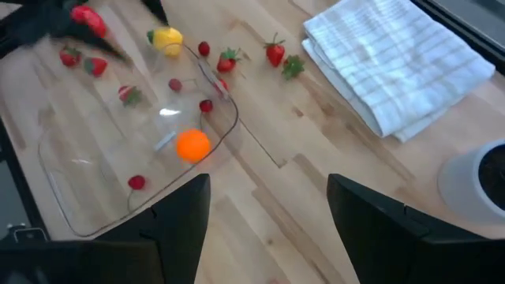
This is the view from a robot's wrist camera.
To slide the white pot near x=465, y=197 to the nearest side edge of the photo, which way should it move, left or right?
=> right
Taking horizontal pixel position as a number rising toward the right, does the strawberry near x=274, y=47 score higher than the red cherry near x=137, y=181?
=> yes
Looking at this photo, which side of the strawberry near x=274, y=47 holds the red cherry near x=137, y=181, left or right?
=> left
